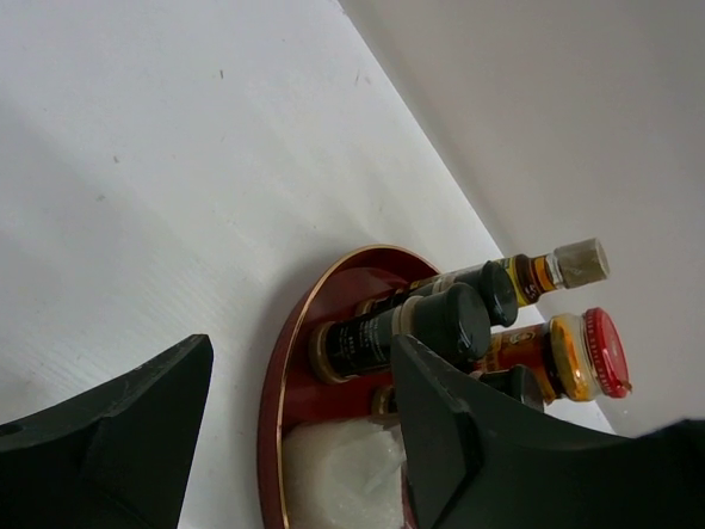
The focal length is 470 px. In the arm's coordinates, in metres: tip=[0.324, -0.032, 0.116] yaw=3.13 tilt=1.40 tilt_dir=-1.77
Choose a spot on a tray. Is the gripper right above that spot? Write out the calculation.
Tray: at (295, 399)
Where the gripper would land: (137, 393)
Error right in the picture ≈ 0.098 m
Error up in the picture ≈ 0.013 m
Picture right, in the arm's axes = (cos(yaw), sin(yaw)) = (cos(3.13), sin(3.13)) = (-1.000, 0.012)
Picture up, in the arm's axes = (-sin(yaw), cos(yaw)) = (-0.012, -1.000)
Move = error right × picture right + error up × picture up = 0.098 × (-1.000, 0.012) + 0.013 × (-0.012, -1.000) = (-0.098, -0.012) m
New position = tip + move = (0.324, -0.032) + (-0.098, -0.012) = (0.226, -0.044) m
Distance to move = √((-0.098)² + (-0.012)²) = 0.099 m
Lined up (within 0.02 m)? 0.099 ≥ 0.02, so no
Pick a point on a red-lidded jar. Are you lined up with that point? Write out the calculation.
Red-lidded jar: at (574, 352)
Where the gripper would land: (137, 393)
Error right in the picture ≈ 0.245 m
Error up in the picture ≈ 0.050 m
Picture right, in the arm's axes = (cos(yaw), sin(yaw)) = (cos(3.13), sin(3.13)) = (-1.000, 0.012)
Picture up, in the arm's axes = (-sin(yaw), cos(yaw)) = (-0.012, -1.000)
Move = error right × picture right + error up × picture up = 0.245 × (-1.000, 0.012) + 0.050 × (-0.012, -1.000) = (-0.246, -0.047) m
New position = tip + move = (0.324, -0.032) + (-0.246, -0.047) = (0.078, -0.079) m
Distance to move = √((-0.246)² + (-0.047)²) = 0.250 m
Lined up (within 0.02 m)? 0.250 ≥ 0.02, so no
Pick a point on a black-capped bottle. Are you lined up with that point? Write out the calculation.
Black-capped bottle: at (449, 321)
Where the gripper would land: (137, 393)
Error right in the picture ≈ 0.102 m
Error up in the picture ≈ 0.036 m
Picture right, in the arm's axes = (cos(yaw), sin(yaw)) = (cos(3.13), sin(3.13)) = (-1.000, 0.012)
Picture up, in the arm's axes = (-sin(yaw), cos(yaw)) = (-0.012, -1.000)
Move = error right × picture right + error up × picture up = 0.102 × (-1.000, 0.012) + 0.036 × (-0.012, -1.000) = (-0.102, -0.035) m
New position = tip + move = (0.324, -0.032) + (-0.102, -0.035) = (0.222, -0.067) m
Distance to move = √((-0.102)² + (-0.035)²) = 0.108 m
Lined up (within 0.02 m)? 0.108 ≥ 0.02, so no
